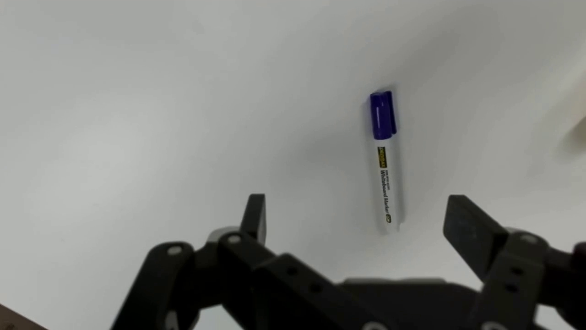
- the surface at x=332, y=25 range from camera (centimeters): 26
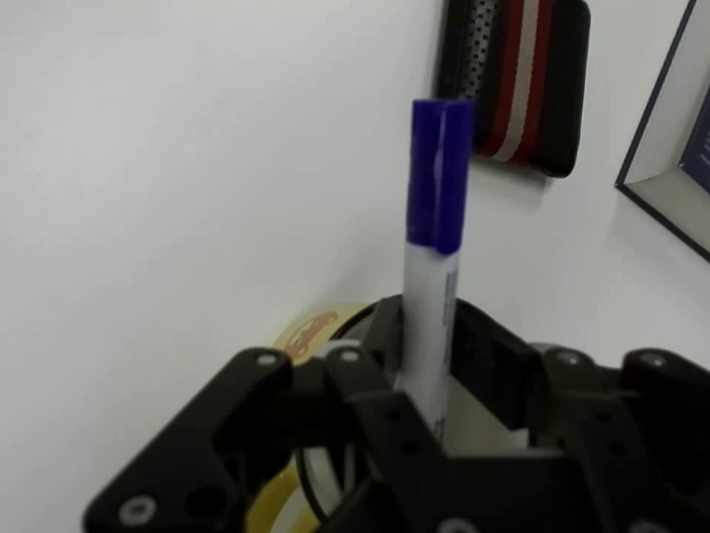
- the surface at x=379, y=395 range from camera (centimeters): 10
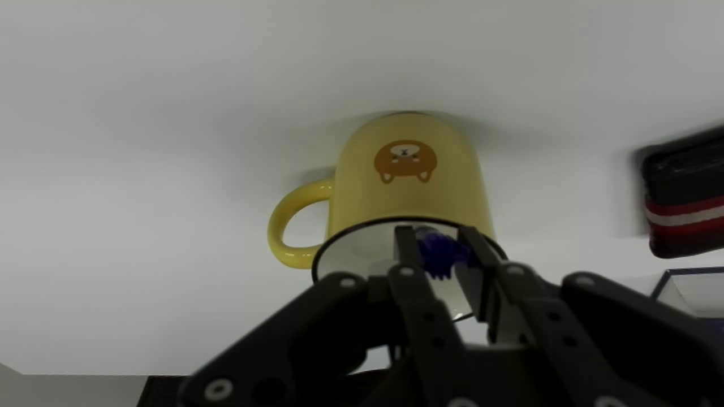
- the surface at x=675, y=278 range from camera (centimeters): 32
